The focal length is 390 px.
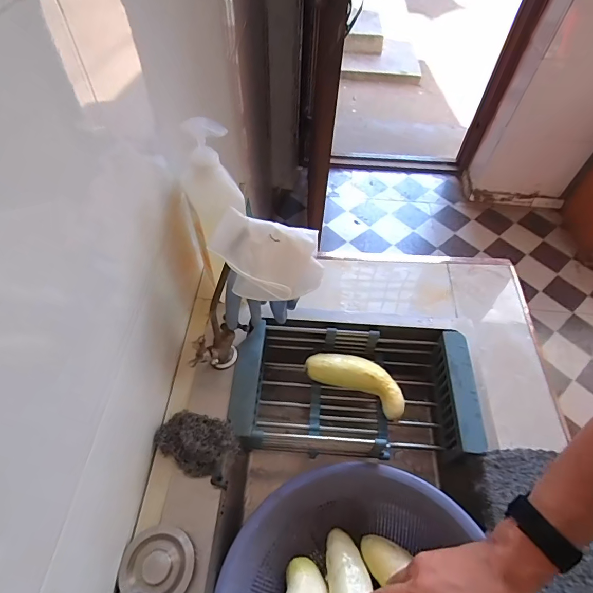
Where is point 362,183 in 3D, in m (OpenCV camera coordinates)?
(0.323, -0.551, 1.916)

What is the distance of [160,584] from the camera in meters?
0.443

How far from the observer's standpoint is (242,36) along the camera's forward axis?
54.89 inches

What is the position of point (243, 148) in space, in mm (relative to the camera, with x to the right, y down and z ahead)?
(-225, -630, 1674)

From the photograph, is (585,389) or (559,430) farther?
(585,389)

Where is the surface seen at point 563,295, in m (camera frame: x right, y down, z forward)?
(1.100, -0.003, 1.613)

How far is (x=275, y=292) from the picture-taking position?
0.481 metres

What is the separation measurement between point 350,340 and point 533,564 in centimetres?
38.3

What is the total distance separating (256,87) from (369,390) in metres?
1.376

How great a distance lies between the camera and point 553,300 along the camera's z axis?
5.250 feet

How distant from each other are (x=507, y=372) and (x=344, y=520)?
0.347m

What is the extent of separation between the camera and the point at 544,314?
1.559 metres

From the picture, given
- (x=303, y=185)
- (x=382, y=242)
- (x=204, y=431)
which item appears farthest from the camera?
(x=303, y=185)

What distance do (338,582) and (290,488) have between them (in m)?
0.136

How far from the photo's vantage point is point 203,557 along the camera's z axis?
0.475m

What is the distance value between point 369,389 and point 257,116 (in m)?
1.371

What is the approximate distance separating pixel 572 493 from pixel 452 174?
187.4 cm

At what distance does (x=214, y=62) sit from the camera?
4.711 feet

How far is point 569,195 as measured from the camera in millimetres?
1821

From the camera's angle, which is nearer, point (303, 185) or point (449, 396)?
point (449, 396)

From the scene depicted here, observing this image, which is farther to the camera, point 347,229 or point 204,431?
point 347,229

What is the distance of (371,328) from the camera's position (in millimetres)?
663

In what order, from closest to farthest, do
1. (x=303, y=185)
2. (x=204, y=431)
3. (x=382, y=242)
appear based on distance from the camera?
(x=204, y=431), (x=382, y=242), (x=303, y=185)
